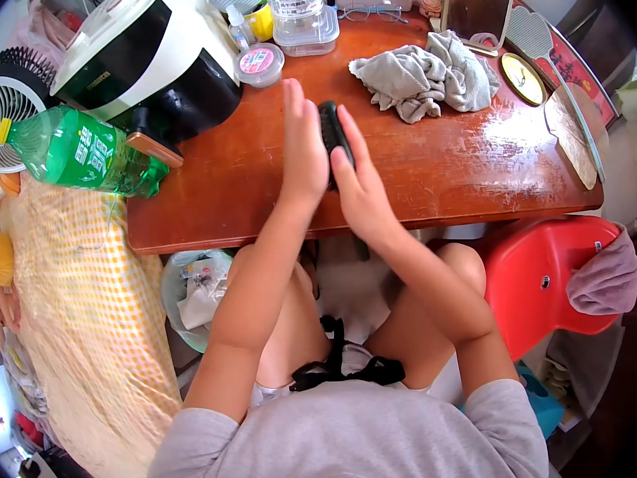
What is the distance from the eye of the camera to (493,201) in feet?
1.117

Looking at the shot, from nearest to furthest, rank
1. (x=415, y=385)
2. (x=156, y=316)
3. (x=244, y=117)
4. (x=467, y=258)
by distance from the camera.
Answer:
(x=467, y=258)
(x=244, y=117)
(x=415, y=385)
(x=156, y=316)

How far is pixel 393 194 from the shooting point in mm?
353

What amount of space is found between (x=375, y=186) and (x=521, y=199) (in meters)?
0.321

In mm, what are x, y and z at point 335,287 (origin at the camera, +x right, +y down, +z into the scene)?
(55, 152, 777)

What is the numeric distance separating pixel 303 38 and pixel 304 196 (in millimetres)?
295

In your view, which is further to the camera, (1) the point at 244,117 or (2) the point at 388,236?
(1) the point at 244,117

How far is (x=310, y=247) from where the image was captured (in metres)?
0.749

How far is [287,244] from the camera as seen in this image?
26.8 cm

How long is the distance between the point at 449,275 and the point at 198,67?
0.436 metres

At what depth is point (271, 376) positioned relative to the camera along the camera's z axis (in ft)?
1.367

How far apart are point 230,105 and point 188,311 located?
0.508 meters

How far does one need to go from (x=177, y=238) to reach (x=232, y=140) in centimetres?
19.3

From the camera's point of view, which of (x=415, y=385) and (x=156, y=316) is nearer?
(x=415, y=385)

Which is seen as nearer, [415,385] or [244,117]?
[244,117]

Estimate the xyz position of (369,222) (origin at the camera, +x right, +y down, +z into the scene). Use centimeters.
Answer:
(5.3, -1.7, 25.3)

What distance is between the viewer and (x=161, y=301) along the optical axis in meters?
0.551

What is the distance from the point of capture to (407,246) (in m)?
0.255

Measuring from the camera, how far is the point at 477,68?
0.929 ft

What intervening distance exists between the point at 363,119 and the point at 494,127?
256 mm

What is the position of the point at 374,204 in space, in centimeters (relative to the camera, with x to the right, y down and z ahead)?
(5.7, -3.5, 24.7)

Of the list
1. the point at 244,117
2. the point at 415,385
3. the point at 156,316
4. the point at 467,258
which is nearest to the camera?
the point at 467,258

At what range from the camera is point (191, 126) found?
1.190ft
